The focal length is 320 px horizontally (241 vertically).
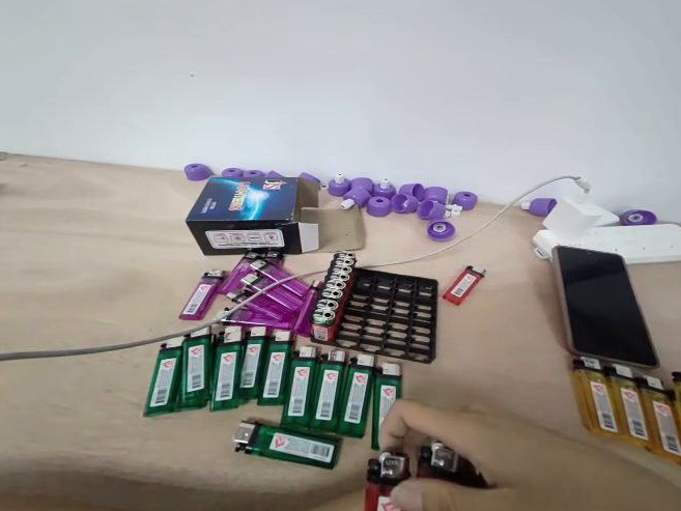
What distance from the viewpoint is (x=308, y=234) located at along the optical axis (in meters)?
0.391

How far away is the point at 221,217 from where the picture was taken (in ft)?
1.217

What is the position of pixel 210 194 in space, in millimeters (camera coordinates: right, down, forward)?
(-163, -105, 399)

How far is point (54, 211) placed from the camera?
48.4cm

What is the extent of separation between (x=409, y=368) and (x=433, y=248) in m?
0.202

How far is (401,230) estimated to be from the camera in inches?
18.34

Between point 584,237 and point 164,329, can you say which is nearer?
point 164,329

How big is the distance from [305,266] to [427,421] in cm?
24.8

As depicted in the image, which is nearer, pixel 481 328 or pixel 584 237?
pixel 481 328

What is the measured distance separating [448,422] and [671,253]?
445mm

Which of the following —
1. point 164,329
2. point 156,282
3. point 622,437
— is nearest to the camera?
point 622,437

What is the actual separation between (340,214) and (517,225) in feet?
0.902

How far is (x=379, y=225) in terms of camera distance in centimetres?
47.5

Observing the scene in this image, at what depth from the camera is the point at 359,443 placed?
271mm

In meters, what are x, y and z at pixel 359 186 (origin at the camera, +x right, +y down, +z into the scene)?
(0.032, -0.150, 0.508)

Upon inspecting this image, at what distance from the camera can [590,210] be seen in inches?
15.48

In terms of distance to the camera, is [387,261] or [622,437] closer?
[622,437]

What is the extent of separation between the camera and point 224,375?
29.2 centimetres

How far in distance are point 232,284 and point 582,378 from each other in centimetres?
36.7

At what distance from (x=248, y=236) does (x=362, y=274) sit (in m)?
0.152

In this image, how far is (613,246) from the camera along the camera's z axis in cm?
41.9

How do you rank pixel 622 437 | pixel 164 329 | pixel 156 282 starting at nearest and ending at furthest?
pixel 622 437
pixel 164 329
pixel 156 282

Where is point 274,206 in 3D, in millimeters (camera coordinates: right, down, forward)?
(-79, -81, 381)
